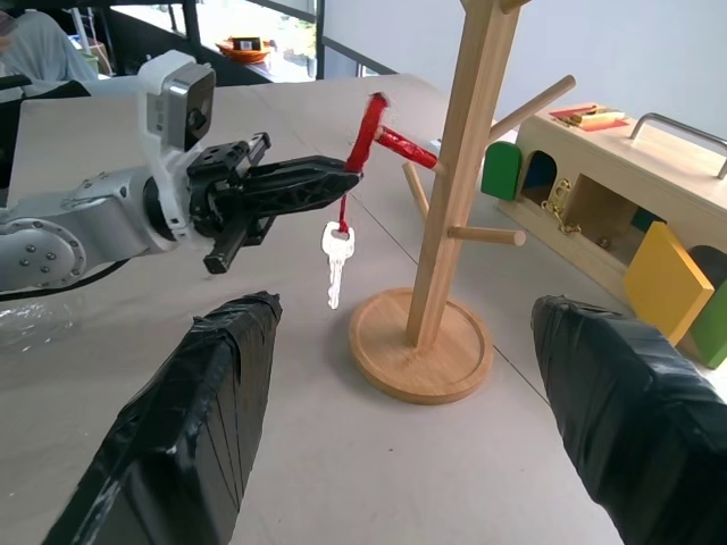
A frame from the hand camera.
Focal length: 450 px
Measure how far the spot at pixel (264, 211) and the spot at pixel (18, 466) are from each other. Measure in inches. Looks like 8.7 inches.
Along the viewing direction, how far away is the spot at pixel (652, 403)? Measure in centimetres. 6.2 centimetres, roughly.
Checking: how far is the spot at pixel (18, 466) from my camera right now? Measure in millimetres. 278 millimetres, roughly.
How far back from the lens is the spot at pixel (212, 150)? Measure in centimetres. Roughly 27.9 centimetres.
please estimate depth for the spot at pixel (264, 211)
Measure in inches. It's roughly 11.2 inches from the lens.
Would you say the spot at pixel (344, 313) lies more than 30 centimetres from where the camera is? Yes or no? yes
